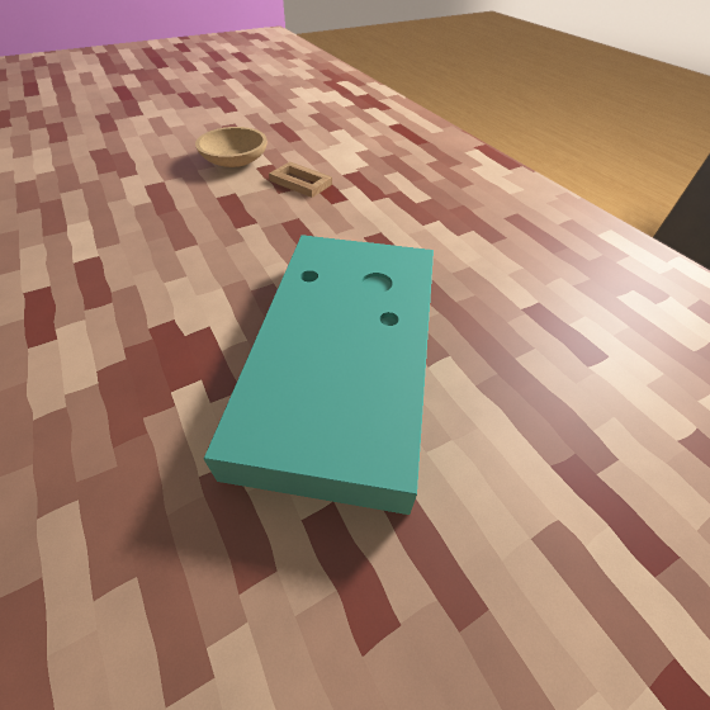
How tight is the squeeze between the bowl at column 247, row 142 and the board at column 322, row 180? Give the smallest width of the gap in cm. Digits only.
2.8
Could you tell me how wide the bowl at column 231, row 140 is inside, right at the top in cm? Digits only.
7.2
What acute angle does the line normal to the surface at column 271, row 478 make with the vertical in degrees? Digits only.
90
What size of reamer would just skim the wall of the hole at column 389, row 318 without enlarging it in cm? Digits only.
1.3
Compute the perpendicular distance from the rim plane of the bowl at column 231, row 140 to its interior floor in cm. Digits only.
1.9
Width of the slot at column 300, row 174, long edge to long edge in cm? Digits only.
1.8
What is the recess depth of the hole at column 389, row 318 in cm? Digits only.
0.5
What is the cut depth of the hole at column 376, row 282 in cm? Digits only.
0.4
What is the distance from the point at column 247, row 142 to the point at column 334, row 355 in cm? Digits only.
37.5
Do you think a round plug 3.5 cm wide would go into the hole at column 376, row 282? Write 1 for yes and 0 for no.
0
